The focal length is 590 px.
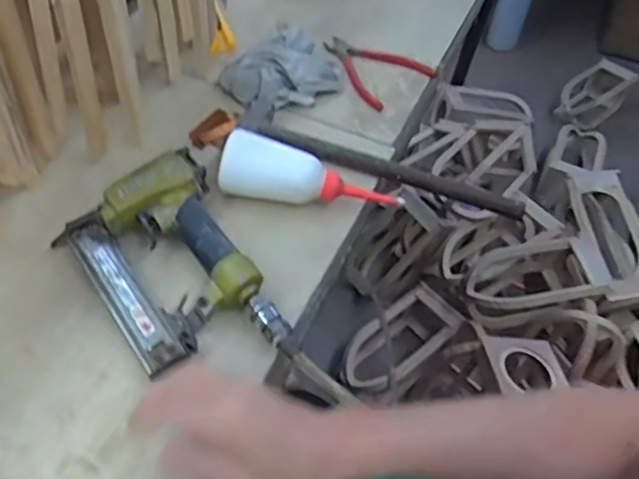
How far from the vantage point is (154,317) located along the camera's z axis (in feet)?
1.612

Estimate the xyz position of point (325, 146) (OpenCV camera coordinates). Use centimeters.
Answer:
(0.6, -10.2, 63.9)

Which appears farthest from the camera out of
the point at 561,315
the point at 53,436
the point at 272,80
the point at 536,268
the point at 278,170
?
the point at 536,268

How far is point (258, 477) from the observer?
1.226ft

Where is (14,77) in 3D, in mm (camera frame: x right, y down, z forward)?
(-280, -148, 511)

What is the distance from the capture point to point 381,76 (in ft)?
2.443

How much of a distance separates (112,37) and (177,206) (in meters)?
0.177

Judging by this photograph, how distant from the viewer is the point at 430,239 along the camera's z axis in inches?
52.46

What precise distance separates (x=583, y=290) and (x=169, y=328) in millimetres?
877

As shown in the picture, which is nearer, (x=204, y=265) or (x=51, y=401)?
(x=51, y=401)

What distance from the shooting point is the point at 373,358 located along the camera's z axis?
119.3 centimetres

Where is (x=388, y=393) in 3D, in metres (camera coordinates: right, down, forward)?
(0.126, 0.286, 1.146)

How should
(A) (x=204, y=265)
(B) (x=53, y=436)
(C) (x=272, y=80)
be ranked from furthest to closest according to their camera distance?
(C) (x=272, y=80), (A) (x=204, y=265), (B) (x=53, y=436)

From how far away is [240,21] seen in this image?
2.935ft

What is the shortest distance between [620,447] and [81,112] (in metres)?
0.528

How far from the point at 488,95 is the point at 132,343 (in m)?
1.323

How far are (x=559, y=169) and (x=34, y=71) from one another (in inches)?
50.60

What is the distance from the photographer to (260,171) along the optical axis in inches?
23.44

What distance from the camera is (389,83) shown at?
2.414 feet

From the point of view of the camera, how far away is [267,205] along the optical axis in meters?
0.605

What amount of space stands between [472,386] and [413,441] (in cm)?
87.6

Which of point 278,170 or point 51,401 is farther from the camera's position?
point 278,170

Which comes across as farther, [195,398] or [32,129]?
[32,129]
